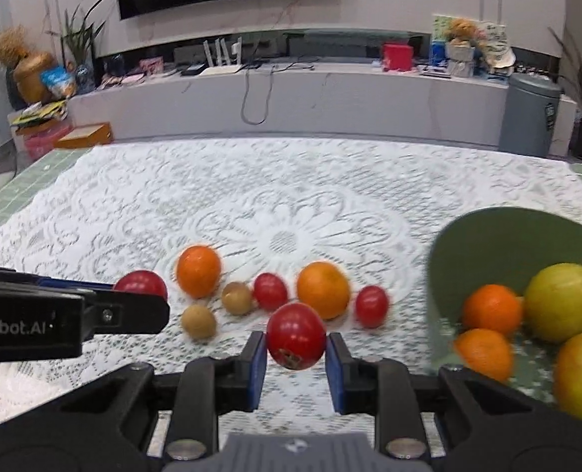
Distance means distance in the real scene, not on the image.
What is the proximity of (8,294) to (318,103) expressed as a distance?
175.3cm

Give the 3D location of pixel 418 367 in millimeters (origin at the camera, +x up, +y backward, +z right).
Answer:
(-94, -249, 92)

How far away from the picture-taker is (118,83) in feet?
6.262

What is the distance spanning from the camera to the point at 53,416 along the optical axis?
0.179 feet

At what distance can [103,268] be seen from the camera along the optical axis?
365 millimetres

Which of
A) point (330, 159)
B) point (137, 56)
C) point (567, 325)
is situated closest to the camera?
point (567, 325)

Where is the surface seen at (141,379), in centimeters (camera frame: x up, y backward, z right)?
(-3.5, -8.3, -3.7)

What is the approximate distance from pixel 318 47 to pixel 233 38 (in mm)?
449

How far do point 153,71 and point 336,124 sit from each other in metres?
1.136

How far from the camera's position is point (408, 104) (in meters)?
1.608

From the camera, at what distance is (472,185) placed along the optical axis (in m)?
0.464

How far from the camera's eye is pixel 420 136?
5.502 feet

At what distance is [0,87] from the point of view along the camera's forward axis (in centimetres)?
199.9

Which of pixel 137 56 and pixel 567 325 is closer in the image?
pixel 567 325

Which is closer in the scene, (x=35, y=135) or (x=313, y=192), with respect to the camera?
(x=313, y=192)

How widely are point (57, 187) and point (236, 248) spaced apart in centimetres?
39.2

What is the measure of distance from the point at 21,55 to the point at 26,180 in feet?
7.007

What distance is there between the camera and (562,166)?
0.514m

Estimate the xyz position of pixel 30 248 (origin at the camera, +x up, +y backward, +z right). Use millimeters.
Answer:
(-12, -406, -341)

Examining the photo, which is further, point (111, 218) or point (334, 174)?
point (334, 174)

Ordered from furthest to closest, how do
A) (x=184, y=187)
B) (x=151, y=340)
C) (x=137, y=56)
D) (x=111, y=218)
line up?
(x=137, y=56), (x=184, y=187), (x=111, y=218), (x=151, y=340)

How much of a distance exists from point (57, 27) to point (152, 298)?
103.10 inches

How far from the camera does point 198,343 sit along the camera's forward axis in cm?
28.1
